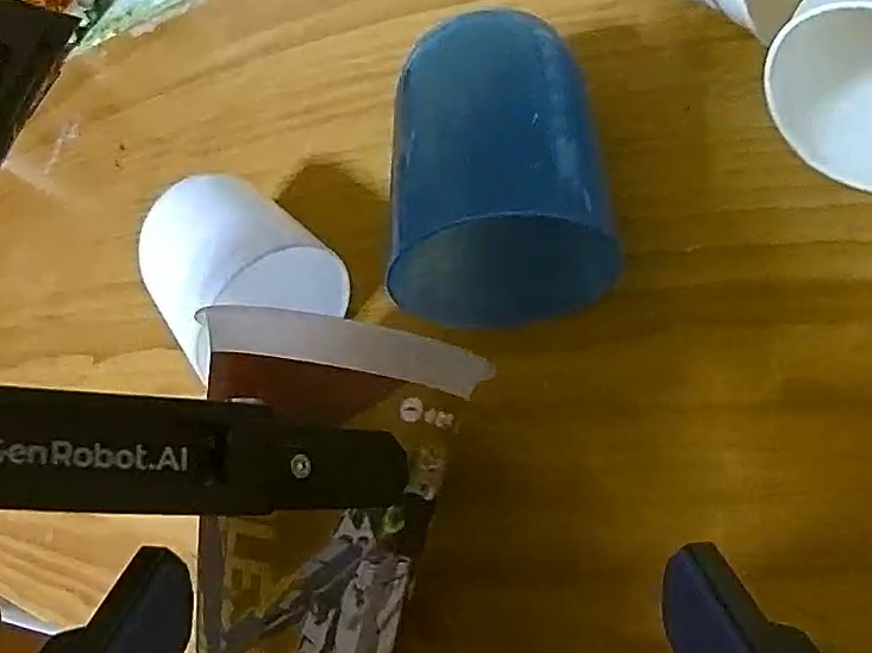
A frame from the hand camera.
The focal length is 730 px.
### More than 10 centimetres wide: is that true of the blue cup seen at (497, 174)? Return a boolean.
false

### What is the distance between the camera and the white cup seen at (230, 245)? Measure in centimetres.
approx. 25.0 centimetres

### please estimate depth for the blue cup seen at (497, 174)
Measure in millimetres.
approx. 200 millimetres

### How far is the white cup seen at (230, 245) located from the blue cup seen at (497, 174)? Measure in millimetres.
approx. 103 millimetres

